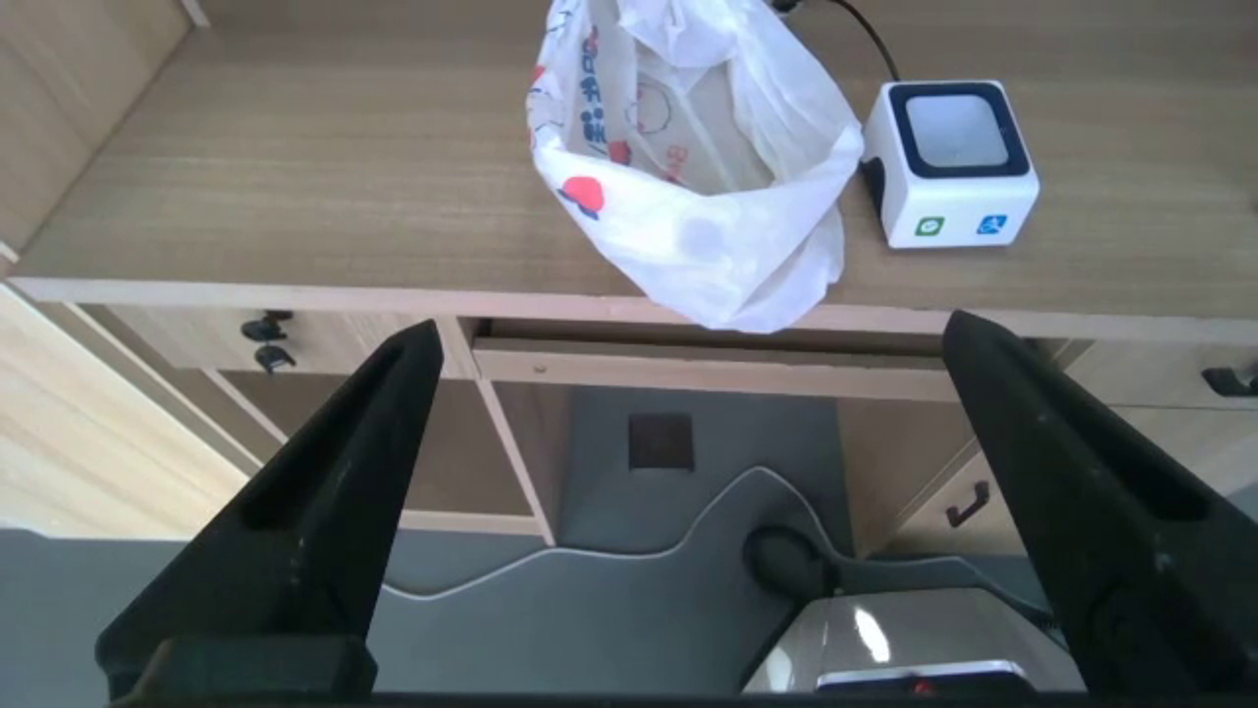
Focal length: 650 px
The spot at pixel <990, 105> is 7 cm above the counter.
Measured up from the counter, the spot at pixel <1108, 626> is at 27 cm.
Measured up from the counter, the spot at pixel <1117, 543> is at 28 cm.
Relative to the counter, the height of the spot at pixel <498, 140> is 0 cm.
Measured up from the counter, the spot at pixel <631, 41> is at 3 cm.
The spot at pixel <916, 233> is 2 cm above the counter.
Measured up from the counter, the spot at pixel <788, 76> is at 4 cm.
